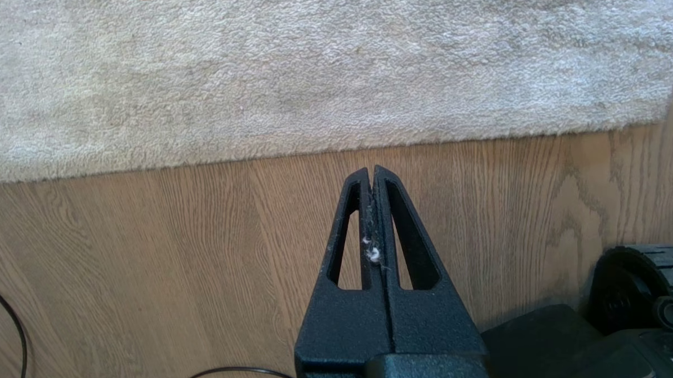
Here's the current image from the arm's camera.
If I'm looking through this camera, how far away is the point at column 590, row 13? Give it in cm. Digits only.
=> 36
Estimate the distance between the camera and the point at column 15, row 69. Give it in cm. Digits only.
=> 42
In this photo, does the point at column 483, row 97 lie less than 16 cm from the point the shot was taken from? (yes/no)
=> No.
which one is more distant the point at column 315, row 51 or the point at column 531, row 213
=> point at column 531, row 213
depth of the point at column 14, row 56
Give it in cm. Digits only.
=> 42
